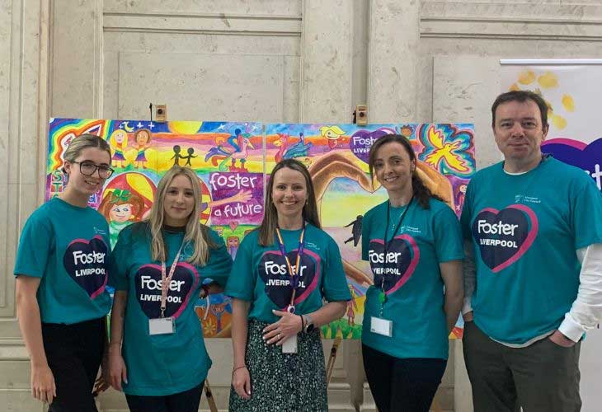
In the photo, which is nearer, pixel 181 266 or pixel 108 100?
pixel 181 266

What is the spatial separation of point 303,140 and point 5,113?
1.90m

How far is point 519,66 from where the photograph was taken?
3.06 m

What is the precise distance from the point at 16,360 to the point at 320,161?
2.25 m

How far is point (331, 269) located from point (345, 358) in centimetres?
169

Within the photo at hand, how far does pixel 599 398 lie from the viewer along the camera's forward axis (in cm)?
299

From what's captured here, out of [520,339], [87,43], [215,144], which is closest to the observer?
[520,339]

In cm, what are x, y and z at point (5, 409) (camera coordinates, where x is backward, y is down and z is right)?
(-321, 126, -182)

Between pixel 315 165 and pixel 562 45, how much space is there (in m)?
2.10

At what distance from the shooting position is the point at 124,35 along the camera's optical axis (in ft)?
11.5

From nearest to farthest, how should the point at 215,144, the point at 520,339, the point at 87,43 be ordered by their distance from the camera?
the point at 520,339
the point at 215,144
the point at 87,43

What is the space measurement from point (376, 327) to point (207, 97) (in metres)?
2.16

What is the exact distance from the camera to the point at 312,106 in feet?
11.5

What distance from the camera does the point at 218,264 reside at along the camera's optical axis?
212 centimetres

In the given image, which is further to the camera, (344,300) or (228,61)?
(228,61)

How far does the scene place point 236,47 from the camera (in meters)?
3.56

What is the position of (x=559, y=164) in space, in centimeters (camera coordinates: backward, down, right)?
(-185, -15, 92)

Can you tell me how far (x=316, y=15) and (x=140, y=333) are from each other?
8.02 feet

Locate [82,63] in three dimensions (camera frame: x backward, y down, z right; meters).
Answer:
(-3.44, -0.94, -1.44)

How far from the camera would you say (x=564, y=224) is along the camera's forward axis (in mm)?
1781

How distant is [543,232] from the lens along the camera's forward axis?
70.4 inches

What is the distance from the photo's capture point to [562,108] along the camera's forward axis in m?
3.06
